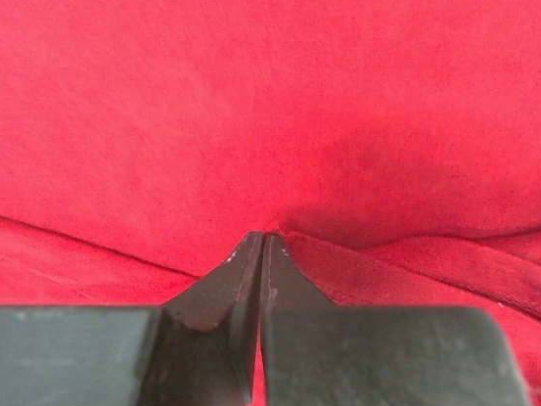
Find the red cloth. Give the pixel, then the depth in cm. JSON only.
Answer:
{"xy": [259, 91], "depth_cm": 14.8}

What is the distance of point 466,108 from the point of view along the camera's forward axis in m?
0.13

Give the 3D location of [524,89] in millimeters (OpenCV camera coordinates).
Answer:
(87, -39, 128)

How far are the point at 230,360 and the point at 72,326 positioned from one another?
0.147ft

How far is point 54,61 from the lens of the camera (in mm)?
164

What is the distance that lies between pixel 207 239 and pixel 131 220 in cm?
3.8

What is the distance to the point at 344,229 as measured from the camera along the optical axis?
0.16 metres

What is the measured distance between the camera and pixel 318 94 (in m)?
0.14

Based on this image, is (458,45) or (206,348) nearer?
(206,348)

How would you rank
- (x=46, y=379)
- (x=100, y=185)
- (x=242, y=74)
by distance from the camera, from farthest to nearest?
(x=100, y=185) → (x=242, y=74) → (x=46, y=379)

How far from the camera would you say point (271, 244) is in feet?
0.44

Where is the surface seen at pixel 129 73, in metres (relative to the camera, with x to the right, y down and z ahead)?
(-0.058, -0.053, 0.158)

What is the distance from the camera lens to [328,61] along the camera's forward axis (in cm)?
13.9

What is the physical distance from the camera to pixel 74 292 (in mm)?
193

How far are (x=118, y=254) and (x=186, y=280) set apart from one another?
0.04m

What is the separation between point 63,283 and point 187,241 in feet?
0.24

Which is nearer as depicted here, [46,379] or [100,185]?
[46,379]

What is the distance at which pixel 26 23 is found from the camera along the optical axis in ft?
0.53
